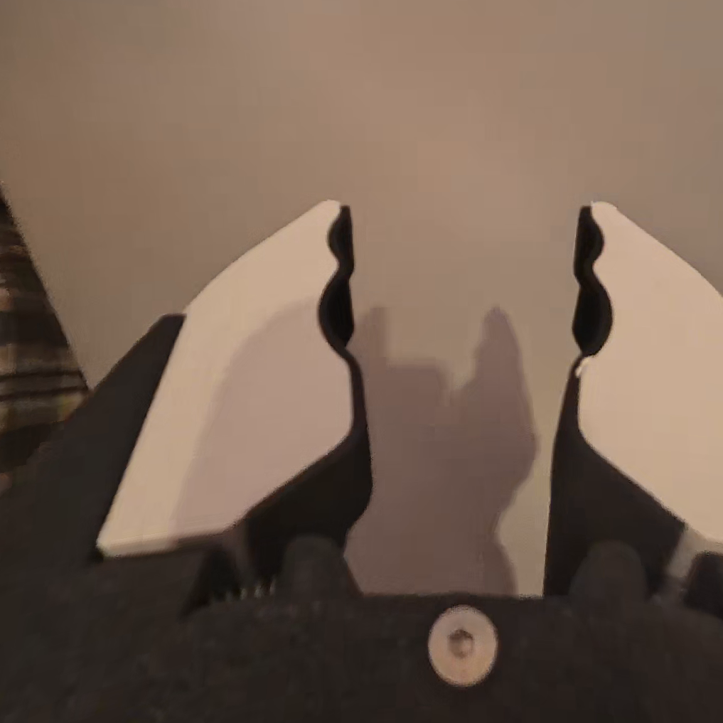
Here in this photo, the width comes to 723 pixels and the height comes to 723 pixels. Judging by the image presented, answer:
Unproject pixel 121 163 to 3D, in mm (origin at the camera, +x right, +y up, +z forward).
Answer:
(-151, 132, 386)

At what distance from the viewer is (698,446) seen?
0.224ft

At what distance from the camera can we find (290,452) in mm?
76

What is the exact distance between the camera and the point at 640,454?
0.068 m

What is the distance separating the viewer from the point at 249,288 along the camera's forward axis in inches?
3.97

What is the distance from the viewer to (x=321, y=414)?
0.261 ft

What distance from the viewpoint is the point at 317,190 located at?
0.349 meters

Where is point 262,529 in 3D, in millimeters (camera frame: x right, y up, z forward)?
(-10, -17, 71)

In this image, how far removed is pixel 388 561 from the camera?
0.308 m

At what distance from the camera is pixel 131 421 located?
8.3cm

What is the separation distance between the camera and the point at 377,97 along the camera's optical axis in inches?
13.70
